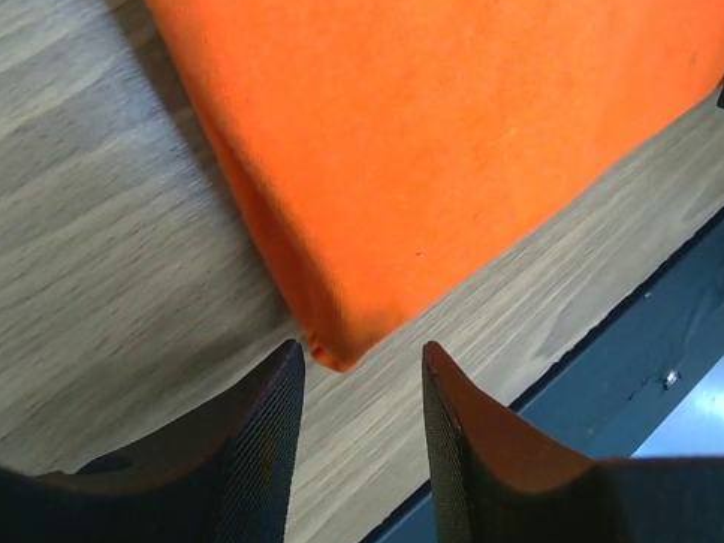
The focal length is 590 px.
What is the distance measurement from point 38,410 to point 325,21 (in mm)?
105

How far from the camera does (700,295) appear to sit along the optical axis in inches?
12.86

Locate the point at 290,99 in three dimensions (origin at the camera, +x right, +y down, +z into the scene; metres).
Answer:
(-0.015, -0.036, 0.122)

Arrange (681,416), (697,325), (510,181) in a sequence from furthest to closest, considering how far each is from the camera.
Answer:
(681,416)
(697,325)
(510,181)

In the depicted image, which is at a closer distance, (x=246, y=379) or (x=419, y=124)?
(x=246, y=379)

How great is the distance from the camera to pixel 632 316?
29.0cm

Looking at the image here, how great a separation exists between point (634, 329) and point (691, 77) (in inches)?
5.32

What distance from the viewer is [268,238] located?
0.139 metres

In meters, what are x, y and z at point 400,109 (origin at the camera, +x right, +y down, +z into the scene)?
(0.009, -0.038, 0.139)

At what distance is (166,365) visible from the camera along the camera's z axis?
0.146m

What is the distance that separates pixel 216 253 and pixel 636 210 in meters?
0.191

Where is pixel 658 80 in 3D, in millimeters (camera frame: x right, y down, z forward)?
(102, -66, 197)

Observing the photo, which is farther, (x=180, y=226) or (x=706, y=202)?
(x=706, y=202)

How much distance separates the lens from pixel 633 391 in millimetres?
322

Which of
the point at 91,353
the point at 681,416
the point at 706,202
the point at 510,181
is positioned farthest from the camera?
the point at 681,416

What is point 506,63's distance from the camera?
0.501ft

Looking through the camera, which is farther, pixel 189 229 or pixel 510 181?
pixel 510 181

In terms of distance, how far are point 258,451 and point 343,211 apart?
0.064 m

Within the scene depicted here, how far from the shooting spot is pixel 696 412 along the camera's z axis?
40.1 centimetres

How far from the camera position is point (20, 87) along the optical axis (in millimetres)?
107

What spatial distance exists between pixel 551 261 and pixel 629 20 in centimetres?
9.0

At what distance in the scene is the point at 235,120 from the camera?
117 mm

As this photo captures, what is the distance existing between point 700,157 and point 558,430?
0.484ft
